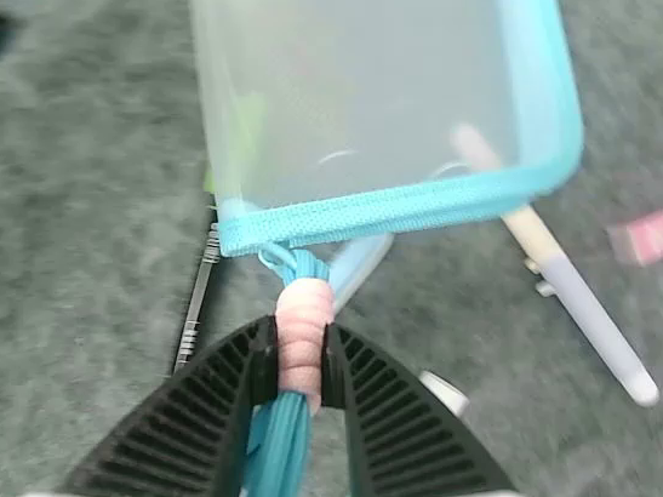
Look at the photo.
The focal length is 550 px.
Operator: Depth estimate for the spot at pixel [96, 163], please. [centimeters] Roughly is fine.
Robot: 21 centimeters
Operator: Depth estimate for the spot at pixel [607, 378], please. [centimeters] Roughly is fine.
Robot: 23 centimeters
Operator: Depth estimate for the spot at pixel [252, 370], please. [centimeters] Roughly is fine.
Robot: 12 centimeters
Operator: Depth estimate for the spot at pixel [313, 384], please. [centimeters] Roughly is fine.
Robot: 13 centimeters
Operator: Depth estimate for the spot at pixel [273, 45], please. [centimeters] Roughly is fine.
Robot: 21 centimeters
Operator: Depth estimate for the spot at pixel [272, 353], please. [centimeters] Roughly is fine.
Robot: 12 centimeters
